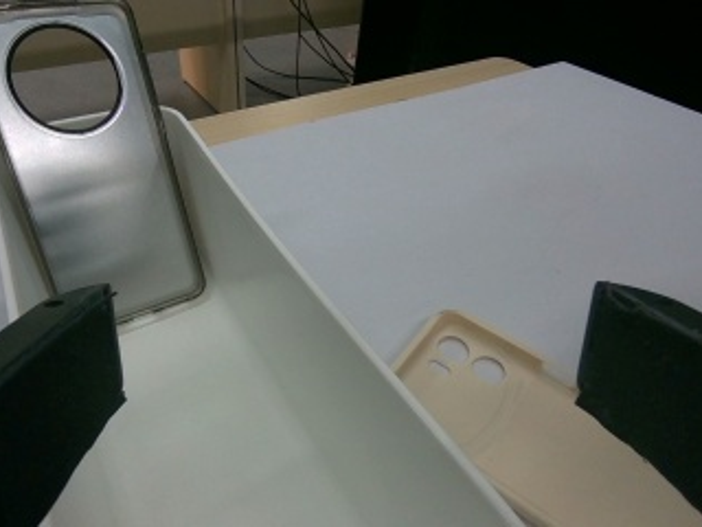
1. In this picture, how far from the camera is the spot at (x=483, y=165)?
approx. 435 millimetres
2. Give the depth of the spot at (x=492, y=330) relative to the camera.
approx. 280 millimetres
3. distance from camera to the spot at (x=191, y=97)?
approx. 1973 millimetres
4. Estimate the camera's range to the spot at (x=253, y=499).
approx. 198 millimetres
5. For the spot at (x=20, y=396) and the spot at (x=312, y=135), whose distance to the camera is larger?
the spot at (x=312, y=135)
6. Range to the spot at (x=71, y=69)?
approx. 2149 millimetres
